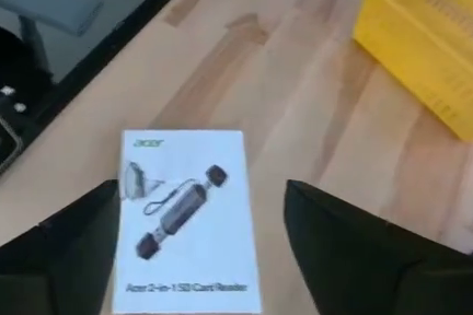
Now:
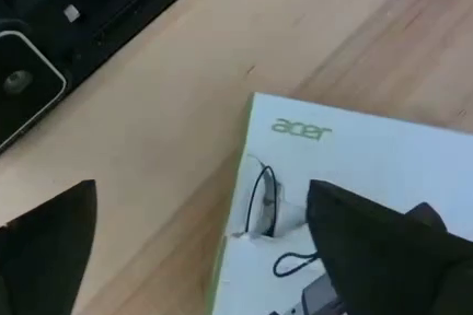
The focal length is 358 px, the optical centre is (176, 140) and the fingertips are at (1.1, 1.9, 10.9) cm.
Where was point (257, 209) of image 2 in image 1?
[132, 185]
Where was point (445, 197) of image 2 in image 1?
[223, 161]
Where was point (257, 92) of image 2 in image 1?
[125, 130]
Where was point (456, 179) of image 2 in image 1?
[227, 152]
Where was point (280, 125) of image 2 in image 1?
[138, 143]
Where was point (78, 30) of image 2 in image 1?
[25, 117]
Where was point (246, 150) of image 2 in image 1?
[123, 158]
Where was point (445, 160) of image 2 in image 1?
[220, 143]
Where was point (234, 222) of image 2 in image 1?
[121, 193]
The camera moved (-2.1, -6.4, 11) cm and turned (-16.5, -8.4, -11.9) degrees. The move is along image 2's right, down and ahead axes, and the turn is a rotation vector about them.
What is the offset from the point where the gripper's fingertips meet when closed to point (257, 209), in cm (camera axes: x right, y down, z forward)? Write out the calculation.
Same point in image 1: (132, 185)
Lens distortion: small
With the camera's turn undone = (132, 185) rotated by (16.5, 8.4, 11.9) degrees = (187, 77)
Disparity in y = 77 - 209 = -132 px
Pixels from centre = 77 - 140 = -63 px
Depth = (focal length * move down - pixels from centre * move ahead) / disparity = (358 * (-6.4) - (-63) * 11) / (-132) = (-2291.2 - (-693)) / (-132) = -1598.2 / (-132) = 12.1 cm
Right of the camera = (x - centre x) * depth / focal length = (257 - 176) * 12.1 / 358 = 2.7 cm
Down from the camera = (y - centre y) * depth / focal length = (209 - 140) * 12.1 / 358 = 2.3 cm
Offset = (right, down, depth) - fingertips = (2.7, 2.3, 12.1) - (1.1, 1.9, 10.9) = (1.6, 0.4, 1.2) cm
Between the fingers? maybe
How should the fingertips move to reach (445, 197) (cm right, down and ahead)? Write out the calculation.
Same point in image 1: (223, 161)
Lens distortion: small
With the camera's turn undone = (223, 161) rotated by (16.5, 8.4, 11.9) degrees = (285, 72)
Disparity in x = 285 - 445 = -160 px
Pixels from centre = 285 - 176 = 109 px
Depth = (focal length * move right - pixels from centre * move ahead) / disparity = (358 * (-2.1) - 109 * 11) / (-160) = (-751.8 - 1199) / (-160) = -1950.8 / (-160) = 12.2 cm
Right of the camera = (x - centre x) * depth / focal length = (445 - 176) * 12.2 / 358 = 9.2 cm
Down from the camera = (y - centre y) * depth / focal length = (197 - 140) * 12.2 / 358 = 1.9 cm
Offset = (right, down, depth) - fingertips = (9.2, 1.9, 12.2) - (1.1, 1.9, 10.9) = (8.1, 0.0, 1.3) cm
Between the fingers? no
